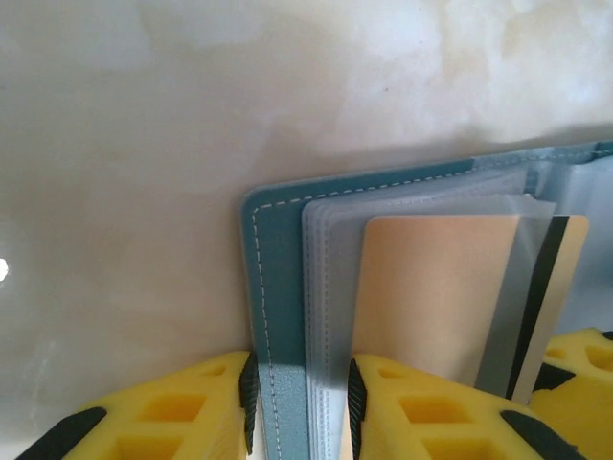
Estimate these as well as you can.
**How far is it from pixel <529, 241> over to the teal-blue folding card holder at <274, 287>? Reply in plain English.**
The segment joining pixel <529, 241> and the teal-blue folding card holder at <274, 287> has a length of 6.1 cm.

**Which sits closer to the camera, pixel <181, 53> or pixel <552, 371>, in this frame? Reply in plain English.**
From the camera's viewpoint, the closer of pixel <181, 53> and pixel <552, 371> is pixel <181, 53>.

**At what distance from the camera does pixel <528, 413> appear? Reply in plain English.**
The distance between the camera and pixel <528, 413> comes out to 6.3 cm.

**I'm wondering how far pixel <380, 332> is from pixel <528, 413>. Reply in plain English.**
distance from pixel <528, 413> to pixel <380, 332> is roughly 3.4 cm

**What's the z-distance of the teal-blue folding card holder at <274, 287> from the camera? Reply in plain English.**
The teal-blue folding card holder at <274, 287> appears at a camera distance of 8.3 cm.

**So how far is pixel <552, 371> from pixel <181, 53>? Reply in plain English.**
Straight-line distance, pixel <552, 371> to pixel <181, 53>: 12.0 cm.

